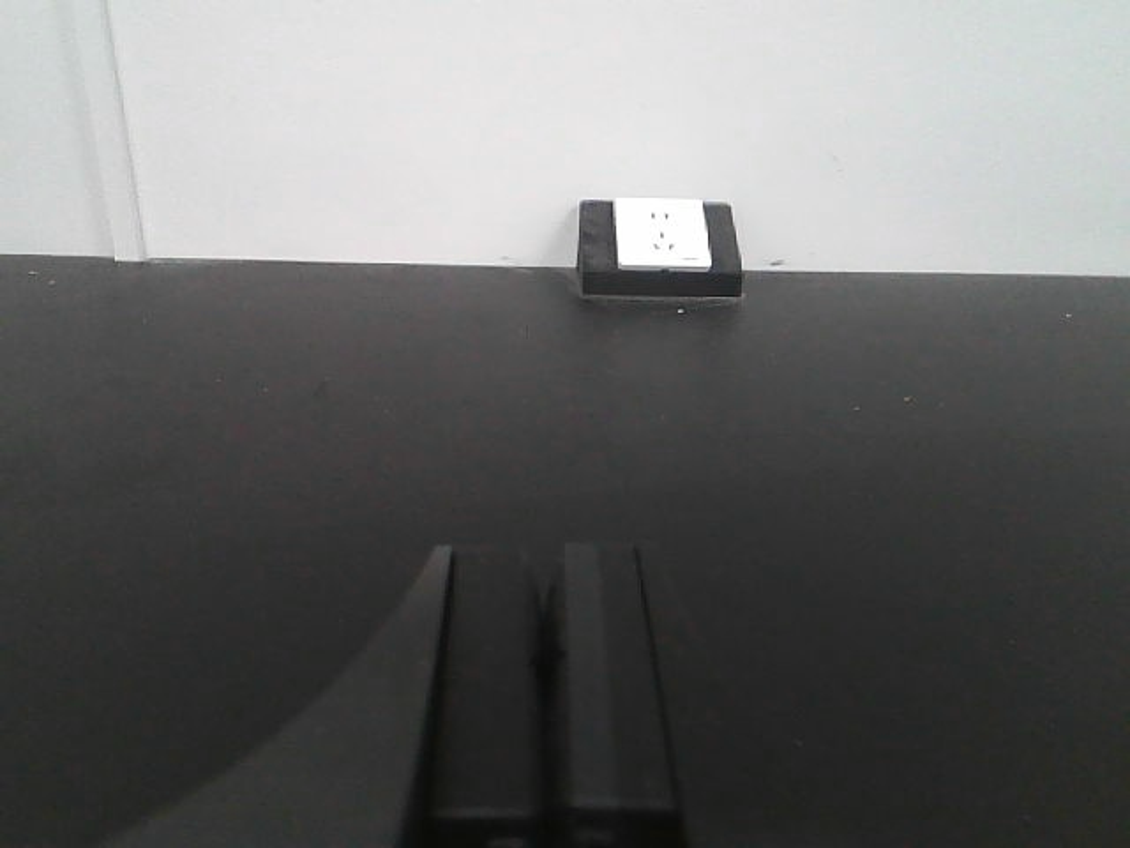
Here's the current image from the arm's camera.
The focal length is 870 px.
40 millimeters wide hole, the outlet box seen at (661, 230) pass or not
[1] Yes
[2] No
[2]
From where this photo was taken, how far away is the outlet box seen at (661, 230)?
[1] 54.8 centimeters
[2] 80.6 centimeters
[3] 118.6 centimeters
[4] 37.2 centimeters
[2]
